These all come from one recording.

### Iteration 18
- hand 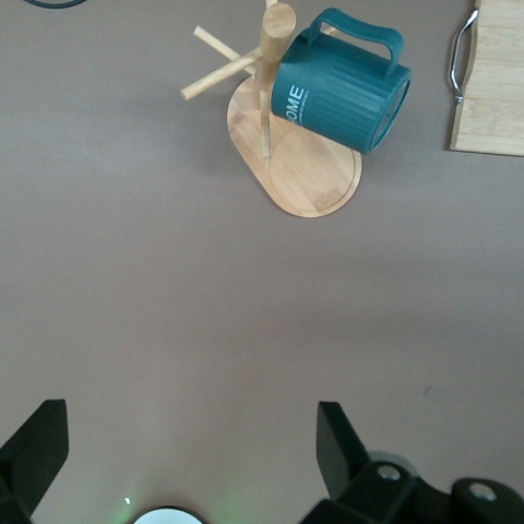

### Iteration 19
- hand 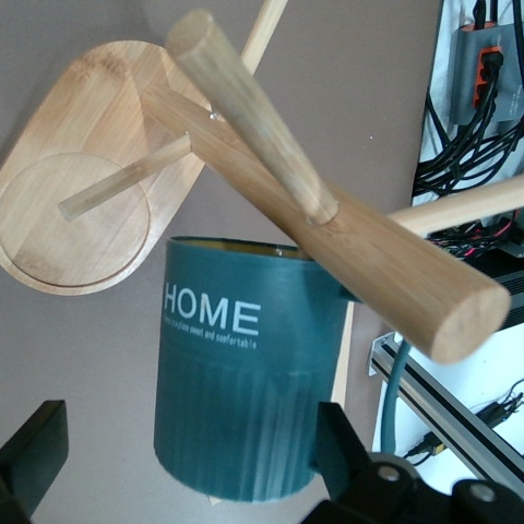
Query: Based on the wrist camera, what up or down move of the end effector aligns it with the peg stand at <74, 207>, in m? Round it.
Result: In the end effector frame, the vertical misalignment between the approach axis and the peg stand at <74, 207> is 0.09 m up.
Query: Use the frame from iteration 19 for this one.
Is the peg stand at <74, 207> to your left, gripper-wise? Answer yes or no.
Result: Yes.
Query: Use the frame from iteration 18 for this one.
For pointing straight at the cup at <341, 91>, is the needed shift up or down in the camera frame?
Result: For the fingers to point right at the cup at <341, 91>, the wrist-cam view says move up.
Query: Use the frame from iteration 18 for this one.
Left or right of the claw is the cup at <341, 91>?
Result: Compared with the jaws, the cup at <341, 91> is off to the right.
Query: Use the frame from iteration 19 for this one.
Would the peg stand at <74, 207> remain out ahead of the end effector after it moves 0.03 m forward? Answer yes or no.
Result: Yes.
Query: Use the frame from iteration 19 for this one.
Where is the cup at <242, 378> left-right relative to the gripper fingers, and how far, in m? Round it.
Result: I need to move sideways to line up with the cup at <242, 378>, and the move is 0.02 m to the right.
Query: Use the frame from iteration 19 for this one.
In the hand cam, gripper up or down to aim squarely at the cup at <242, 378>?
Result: In the camera picture, the vertical way to aim at the cup at <242, 378> is up.
